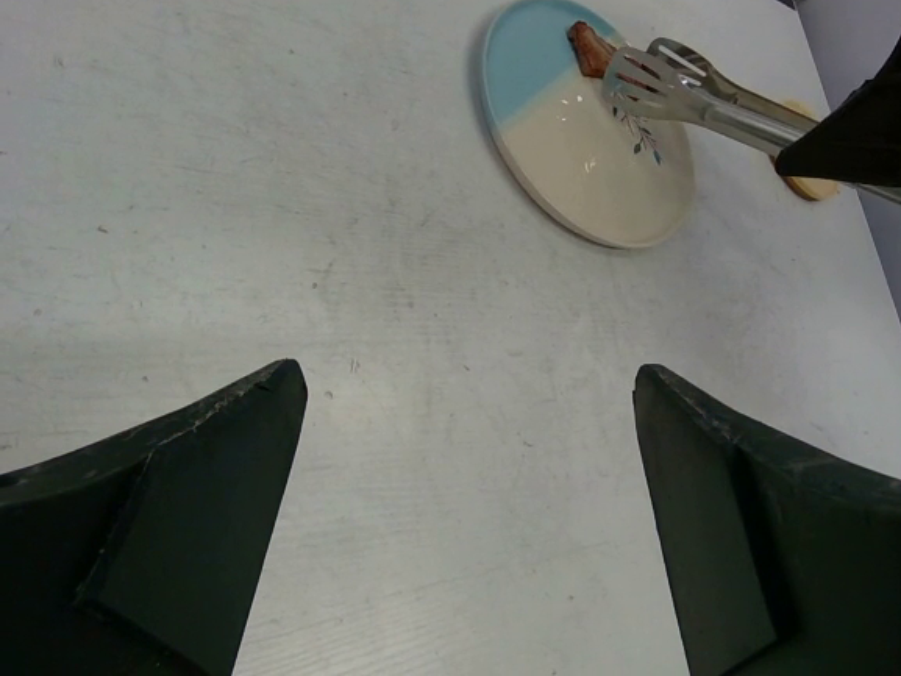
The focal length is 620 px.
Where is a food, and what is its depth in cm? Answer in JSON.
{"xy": [595, 52], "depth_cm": 47.3}
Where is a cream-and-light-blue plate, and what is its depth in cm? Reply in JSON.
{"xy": [609, 172], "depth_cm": 45.7}
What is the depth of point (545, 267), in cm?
40.3
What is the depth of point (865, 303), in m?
0.65
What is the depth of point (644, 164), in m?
0.48
